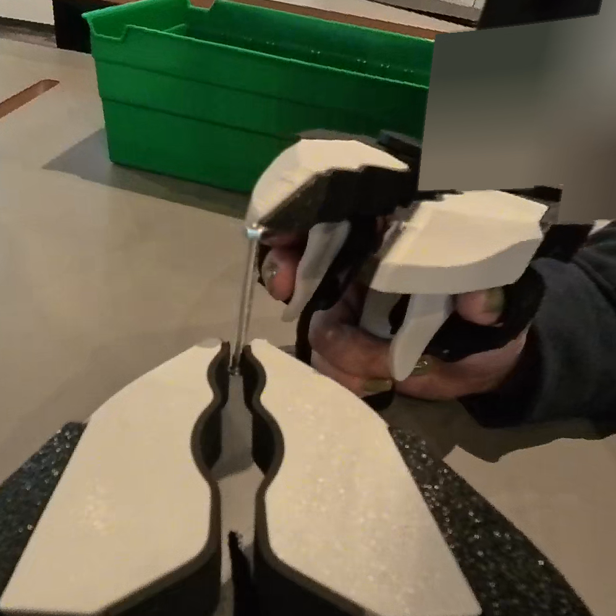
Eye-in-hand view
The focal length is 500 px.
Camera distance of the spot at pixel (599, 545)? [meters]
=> 0.213 m
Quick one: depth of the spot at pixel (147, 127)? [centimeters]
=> 39.9 cm
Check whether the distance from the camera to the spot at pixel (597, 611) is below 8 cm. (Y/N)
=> N
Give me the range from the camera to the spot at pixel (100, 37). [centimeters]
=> 35.9 cm
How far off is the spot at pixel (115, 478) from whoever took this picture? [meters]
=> 0.076 m
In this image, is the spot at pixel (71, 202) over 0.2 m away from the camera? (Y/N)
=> Y
